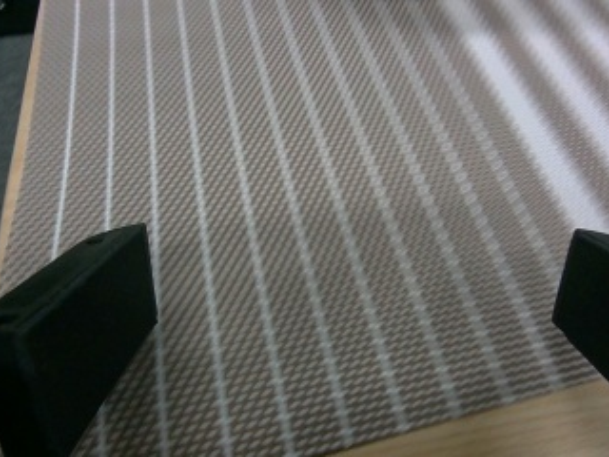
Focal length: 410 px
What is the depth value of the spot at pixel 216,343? That's 4.0 inches.
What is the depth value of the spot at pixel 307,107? That's 5.4 inches.
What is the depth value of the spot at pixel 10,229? That's 4.5 inches.
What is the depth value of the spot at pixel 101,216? That's 4.6 inches.
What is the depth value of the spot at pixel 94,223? That's 4.6 inches.
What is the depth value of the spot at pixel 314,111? That's 5.3 inches.
